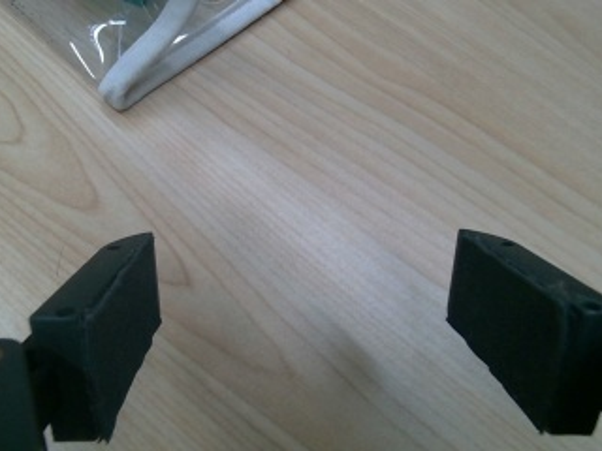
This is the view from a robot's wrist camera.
Between the spot at (110, 356) and the spot at (450, 365), what's the distance in inches? 4.0 inches
How far from the camera would you say the spot at (450, 365) is in inches? 5.1 inches
Which is more close to camera, the spot at (0, 427) or the spot at (503, 44)? The spot at (0, 427)
I need to know: is the spot at (339, 61) over 5 inches from the camera? True or false? True
what depth is the spot at (110, 356) at
Give it in inches. 2.6 inches
Tell me how far into the scene the spot at (320, 168) sits, measured from the camera. Give it in inches. 6.0 inches
Let me know the depth of the spot at (493, 423). Give it in inches. 4.9 inches
Distance from the spot at (320, 168) to the spot at (493, 423) in inches? 3.9 inches
